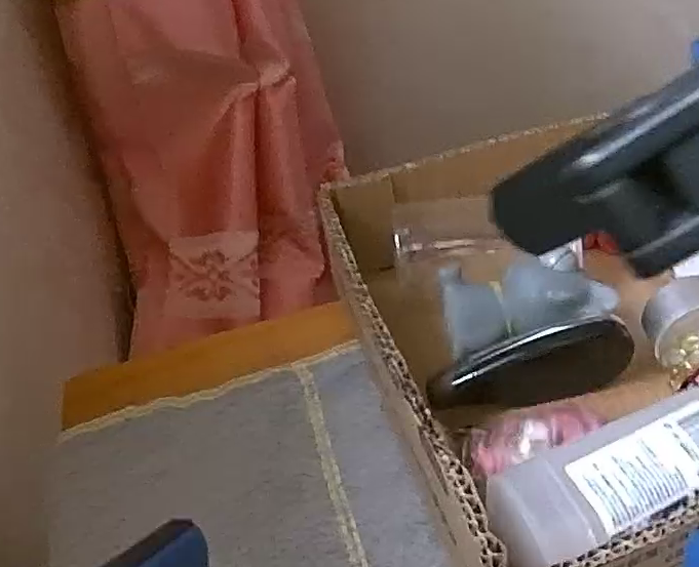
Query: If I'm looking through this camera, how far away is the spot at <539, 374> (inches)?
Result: 11.8
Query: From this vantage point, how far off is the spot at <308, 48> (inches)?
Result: 30.5
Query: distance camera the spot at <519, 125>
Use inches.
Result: 42.1
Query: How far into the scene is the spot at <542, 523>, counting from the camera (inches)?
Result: 7.9
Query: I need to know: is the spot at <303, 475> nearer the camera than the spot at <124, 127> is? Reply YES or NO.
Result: YES
